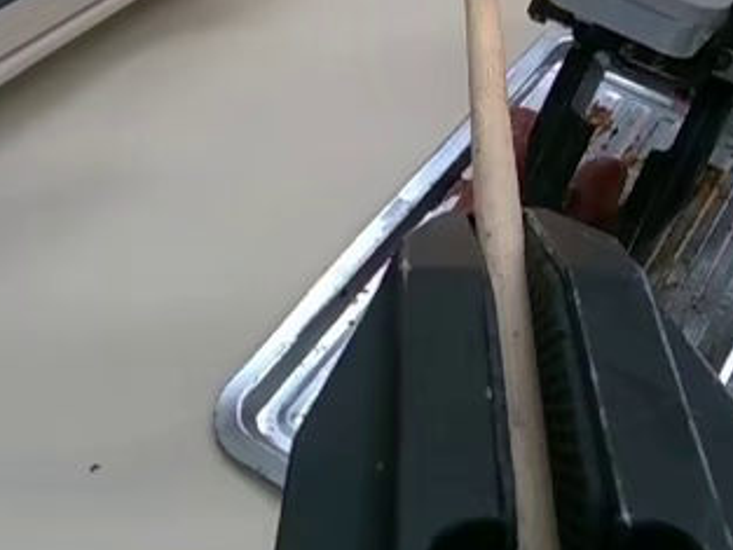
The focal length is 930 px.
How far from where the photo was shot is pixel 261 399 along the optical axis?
279 millimetres

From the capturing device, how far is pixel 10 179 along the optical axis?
0.336 m

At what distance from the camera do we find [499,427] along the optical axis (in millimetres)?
65

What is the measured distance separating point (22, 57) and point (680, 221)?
24.7cm

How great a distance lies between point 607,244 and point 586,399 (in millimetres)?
19

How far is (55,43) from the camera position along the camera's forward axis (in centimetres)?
35.0

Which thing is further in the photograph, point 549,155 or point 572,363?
point 549,155

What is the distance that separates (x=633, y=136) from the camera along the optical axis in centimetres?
34.6

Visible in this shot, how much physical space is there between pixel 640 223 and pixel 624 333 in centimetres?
23.2

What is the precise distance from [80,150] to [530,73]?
0.179 m

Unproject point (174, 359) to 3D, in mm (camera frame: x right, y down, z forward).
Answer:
(-59, 25, 290)

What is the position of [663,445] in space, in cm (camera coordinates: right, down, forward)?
(2.0, 1.2, 6.4)

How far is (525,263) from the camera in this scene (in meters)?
0.087

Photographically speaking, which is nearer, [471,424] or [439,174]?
[471,424]

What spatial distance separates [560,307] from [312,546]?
27mm

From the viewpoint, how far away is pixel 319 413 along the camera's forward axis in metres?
0.070

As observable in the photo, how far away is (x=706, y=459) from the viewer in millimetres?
63

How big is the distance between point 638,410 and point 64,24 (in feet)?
1.089

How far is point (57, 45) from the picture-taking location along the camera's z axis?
35.1 centimetres

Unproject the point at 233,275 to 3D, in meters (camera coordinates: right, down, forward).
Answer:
(-0.045, -0.001, 0.309)
